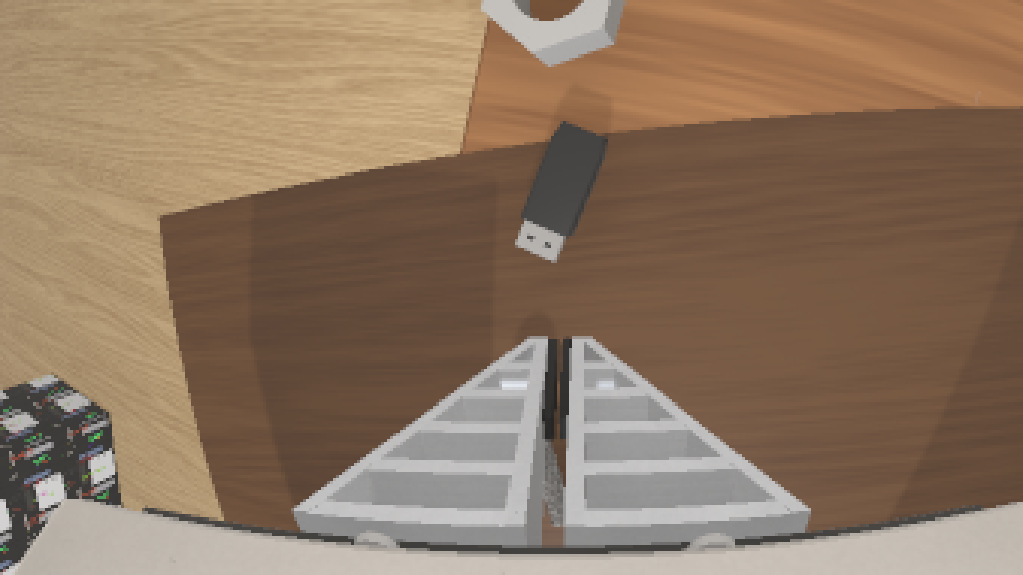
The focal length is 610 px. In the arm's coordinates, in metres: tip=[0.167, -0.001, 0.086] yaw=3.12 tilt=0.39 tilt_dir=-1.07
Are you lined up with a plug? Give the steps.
Plug: at (561, 189)
Going straight down, the gripper lands at: (625, 282)
Error right in the picture ~ -0.019 m
Error up in the picture ~ 0.030 m
Picture right, in the arm's axes = (cos(yaw), sin(yaw)) = (cos(3.12), sin(3.12)) = (-1.000, 0.022)
Picture up, in the arm's axes = (-sin(yaw), cos(yaw)) = (-0.022, -1.000)
Move = error right * picture right + error up * picture up = -0.019 * (-1.000, 0.022) + 0.030 * (-0.022, -1.000) = (0.018, -0.030) m
New position = tip + move = (0.167, -0.001) + (0.018, -0.030) = (0.185, -0.031) m
Length of the move = sqrt(0.018**2 + (-0.030)**2) = 0.035 m
Lined up (within 0.02 m)? 0.035 >= 0.02, so no
